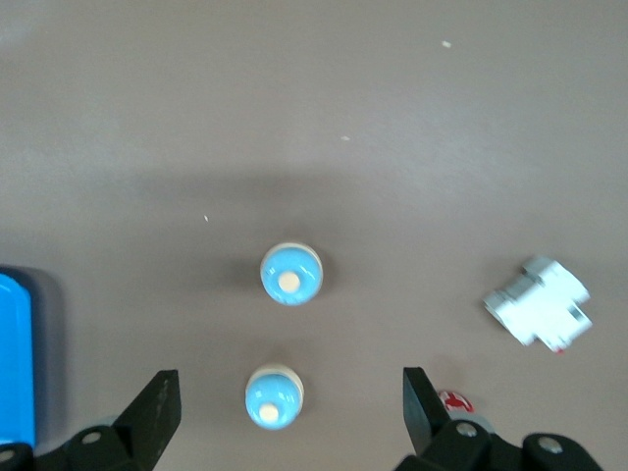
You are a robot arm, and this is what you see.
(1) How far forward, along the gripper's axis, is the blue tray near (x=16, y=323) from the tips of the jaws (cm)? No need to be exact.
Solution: 27 cm
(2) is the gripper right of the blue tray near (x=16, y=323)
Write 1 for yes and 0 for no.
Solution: 1
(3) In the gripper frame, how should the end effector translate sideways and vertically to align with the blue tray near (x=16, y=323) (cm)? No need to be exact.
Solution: left: 34 cm / down: 7 cm
